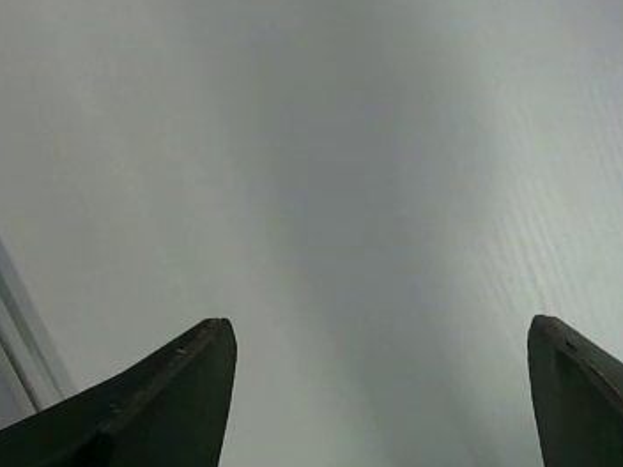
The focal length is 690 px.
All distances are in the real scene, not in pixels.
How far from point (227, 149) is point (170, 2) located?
8.6 cm

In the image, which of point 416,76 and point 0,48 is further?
point 0,48

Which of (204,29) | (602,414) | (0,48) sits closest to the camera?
(602,414)

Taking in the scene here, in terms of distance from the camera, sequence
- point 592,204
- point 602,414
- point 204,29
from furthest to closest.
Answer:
point 204,29
point 592,204
point 602,414

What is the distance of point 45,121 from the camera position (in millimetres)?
418

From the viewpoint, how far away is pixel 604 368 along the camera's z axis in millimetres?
106

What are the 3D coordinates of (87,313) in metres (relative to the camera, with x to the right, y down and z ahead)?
(-0.136, 0.049, 0.434)

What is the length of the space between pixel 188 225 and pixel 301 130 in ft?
0.288

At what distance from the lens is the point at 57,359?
1.461 ft

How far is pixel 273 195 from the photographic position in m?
0.398

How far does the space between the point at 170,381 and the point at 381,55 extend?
0.970 ft

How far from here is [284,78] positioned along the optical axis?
0.386 m

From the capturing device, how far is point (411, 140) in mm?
377

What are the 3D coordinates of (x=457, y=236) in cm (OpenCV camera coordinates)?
(8.2, 0.1, 38.1)

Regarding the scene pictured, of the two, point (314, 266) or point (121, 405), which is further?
point (314, 266)

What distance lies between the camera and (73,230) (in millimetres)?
426

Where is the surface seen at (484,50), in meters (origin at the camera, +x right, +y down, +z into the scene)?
(0.092, -0.097, 0.362)

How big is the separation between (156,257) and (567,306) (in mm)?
239

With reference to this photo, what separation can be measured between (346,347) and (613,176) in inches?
7.01

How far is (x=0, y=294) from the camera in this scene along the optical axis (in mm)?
450

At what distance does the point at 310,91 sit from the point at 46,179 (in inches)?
6.59

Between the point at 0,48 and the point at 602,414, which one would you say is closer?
the point at 602,414

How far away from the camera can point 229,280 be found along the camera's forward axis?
0.412 meters
